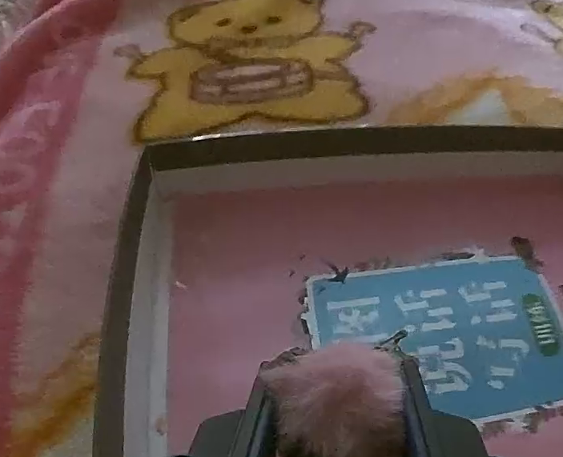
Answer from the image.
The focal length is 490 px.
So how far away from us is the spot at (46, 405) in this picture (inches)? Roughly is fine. 8
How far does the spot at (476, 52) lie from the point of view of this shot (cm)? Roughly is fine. 38
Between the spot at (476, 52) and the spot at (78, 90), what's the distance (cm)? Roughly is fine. 32
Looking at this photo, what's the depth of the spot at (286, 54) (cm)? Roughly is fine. 37
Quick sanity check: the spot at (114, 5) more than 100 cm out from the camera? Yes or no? no
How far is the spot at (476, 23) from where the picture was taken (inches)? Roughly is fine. 16
